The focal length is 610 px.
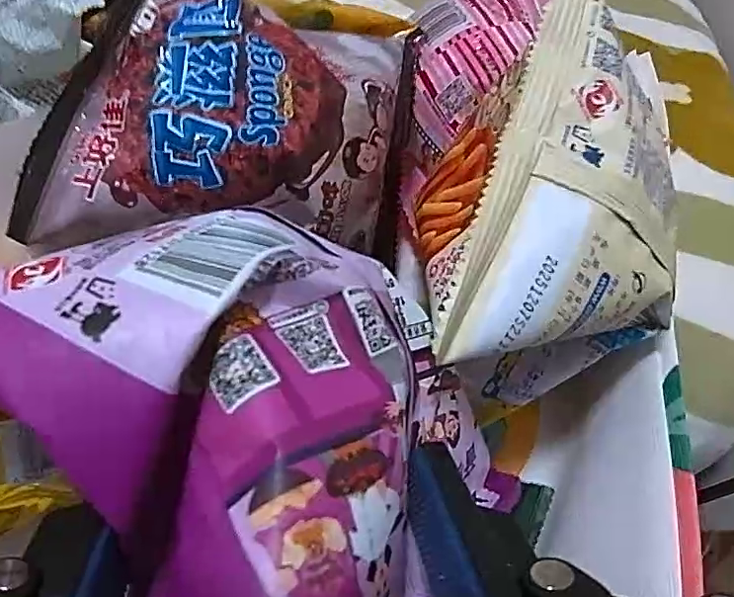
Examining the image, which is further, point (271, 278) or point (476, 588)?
point (271, 278)

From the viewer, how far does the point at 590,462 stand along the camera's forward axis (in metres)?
0.17

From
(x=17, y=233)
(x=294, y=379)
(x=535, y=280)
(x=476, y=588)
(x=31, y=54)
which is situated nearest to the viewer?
(x=476, y=588)

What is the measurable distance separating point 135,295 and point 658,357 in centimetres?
13.9

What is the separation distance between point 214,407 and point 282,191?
7.6cm

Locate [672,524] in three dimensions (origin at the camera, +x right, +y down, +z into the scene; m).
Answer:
(0.077, 0.054, 0.129)

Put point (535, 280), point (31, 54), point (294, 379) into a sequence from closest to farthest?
point (294, 379) → point (535, 280) → point (31, 54)

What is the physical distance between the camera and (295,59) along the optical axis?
15.5cm

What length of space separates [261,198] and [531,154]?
6.7cm

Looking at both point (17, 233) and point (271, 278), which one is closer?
point (271, 278)

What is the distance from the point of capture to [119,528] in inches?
3.23

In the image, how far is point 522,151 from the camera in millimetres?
130

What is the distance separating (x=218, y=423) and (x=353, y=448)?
22 millimetres

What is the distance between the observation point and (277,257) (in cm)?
11.1

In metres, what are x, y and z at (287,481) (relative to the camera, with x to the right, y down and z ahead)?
(-0.011, 0.027, 0.087)

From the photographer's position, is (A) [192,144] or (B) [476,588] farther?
(A) [192,144]

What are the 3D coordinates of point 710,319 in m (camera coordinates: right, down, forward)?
(0.295, 0.017, 0.460)

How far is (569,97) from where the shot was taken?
0.13 meters

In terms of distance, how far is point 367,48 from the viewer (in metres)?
0.18

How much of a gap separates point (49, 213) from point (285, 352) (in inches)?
3.50

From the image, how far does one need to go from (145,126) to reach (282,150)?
36 millimetres

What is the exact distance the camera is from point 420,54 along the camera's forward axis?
8.75 inches

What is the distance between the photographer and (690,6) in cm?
75.2
